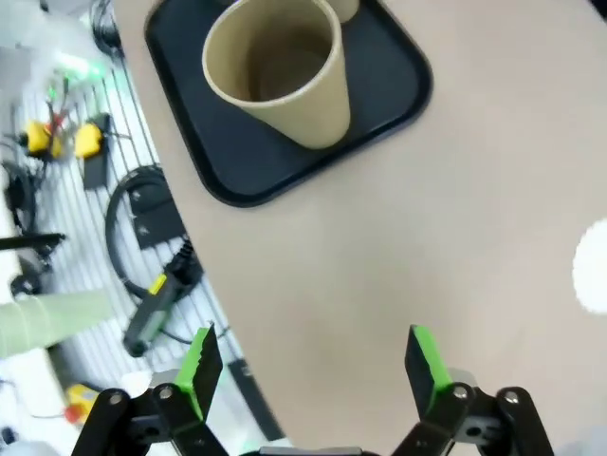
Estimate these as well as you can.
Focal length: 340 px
1. Is the spot at pixel (470, 243) nearer to the point the photo was taken from than the spot at pixel (301, 95)? Return a boolean.
False
2. Give the depth of the spot at pixel (301, 244) relative to the camera. I need it in inches.
13.5in.
3. Check which of the spot at pixel (395, 289) and the spot at pixel (69, 127) is farther from the camera.
The spot at pixel (69, 127).
4. Tell me how far into the scene the spot at pixel (588, 133) sits, measured from the camera. I need it in inches.
10.6in.
